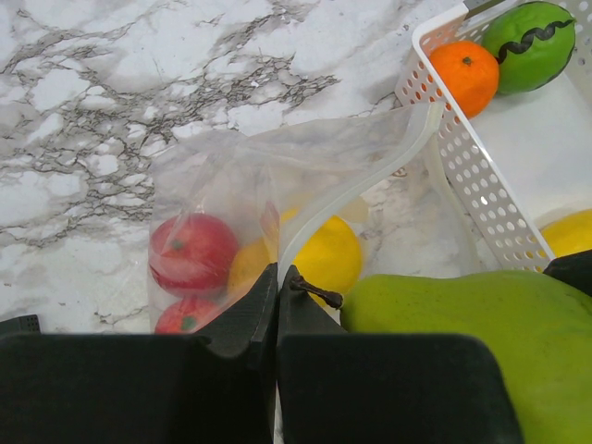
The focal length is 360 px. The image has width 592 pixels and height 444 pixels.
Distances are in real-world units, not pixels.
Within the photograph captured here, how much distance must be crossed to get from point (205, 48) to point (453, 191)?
30.6 centimetres

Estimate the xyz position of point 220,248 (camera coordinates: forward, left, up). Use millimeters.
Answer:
(285, 62, -17)

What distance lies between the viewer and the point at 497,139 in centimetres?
38.8

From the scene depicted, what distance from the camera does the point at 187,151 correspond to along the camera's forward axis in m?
0.367

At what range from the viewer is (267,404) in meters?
0.055

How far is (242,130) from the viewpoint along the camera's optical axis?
1.230ft

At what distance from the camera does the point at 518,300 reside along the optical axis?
0.333 ft

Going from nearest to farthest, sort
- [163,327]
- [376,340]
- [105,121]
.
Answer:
[376,340] < [163,327] < [105,121]

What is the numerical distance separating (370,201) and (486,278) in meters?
0.262

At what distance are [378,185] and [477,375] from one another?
0.355 metres

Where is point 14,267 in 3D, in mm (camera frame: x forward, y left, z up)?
(339, 270, -39)

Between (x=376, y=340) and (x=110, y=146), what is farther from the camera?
(x=110, y=146)

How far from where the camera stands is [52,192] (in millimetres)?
353

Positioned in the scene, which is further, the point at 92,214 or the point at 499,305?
the point at 92,214

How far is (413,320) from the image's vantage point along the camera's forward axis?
10.0 centimetres

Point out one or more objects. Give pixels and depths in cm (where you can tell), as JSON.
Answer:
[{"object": "zipper strip", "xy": [370, 171]}, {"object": "white tray", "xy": [462, 176], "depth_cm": 35.4}, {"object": "dark-striped green ball", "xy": [527, 44], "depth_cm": 32.4}, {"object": "see-through zip-top bag", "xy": [277, 176]}]

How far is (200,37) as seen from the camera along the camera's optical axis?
38.9cm

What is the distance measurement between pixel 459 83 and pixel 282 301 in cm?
30.7
